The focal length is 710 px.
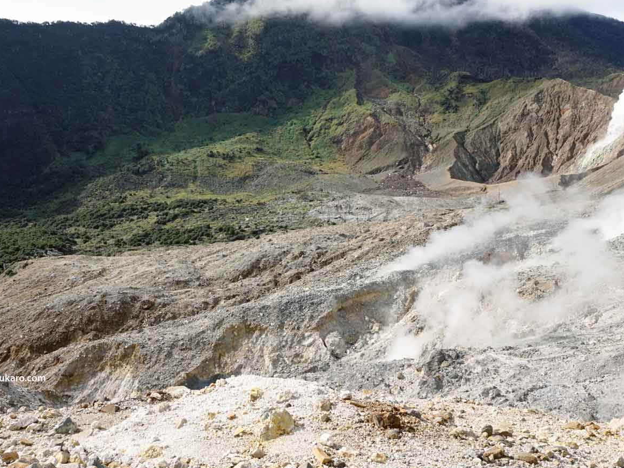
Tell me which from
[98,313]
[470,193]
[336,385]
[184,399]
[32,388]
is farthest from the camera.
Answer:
[470,193]

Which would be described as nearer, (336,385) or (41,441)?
(41,441)

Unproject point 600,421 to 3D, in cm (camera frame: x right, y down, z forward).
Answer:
(519, 338, 1331)

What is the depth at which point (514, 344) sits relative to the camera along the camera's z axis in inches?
756

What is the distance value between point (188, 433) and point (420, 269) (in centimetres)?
1836

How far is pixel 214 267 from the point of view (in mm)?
41029

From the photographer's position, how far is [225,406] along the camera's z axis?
1110 cm

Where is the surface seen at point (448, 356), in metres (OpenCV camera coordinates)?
(3.34, 3.02, 17.85)

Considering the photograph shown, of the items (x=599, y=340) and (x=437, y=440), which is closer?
(x=437, y=440)

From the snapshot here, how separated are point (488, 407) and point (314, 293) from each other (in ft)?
51.0

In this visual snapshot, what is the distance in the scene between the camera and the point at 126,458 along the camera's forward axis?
931 cm

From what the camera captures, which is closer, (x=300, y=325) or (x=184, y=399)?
(x=184, y=399)

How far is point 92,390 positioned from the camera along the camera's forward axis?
85.2 ft

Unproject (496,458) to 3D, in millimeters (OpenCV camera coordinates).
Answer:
(2236, 2734, 8923)

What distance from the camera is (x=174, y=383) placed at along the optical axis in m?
24.4

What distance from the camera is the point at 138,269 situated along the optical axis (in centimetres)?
4285

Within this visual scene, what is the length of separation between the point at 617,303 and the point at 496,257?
265 inches

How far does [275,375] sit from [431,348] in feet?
16.3

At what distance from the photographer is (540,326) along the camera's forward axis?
69.6 ft

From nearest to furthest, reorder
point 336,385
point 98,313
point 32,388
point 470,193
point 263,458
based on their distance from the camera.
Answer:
point 263,458 < point 336,385 < point 32,388 < point 98,313 < point 470,193

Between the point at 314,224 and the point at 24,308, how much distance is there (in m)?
27.5

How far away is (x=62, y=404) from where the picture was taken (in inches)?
895

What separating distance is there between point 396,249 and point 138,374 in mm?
13188
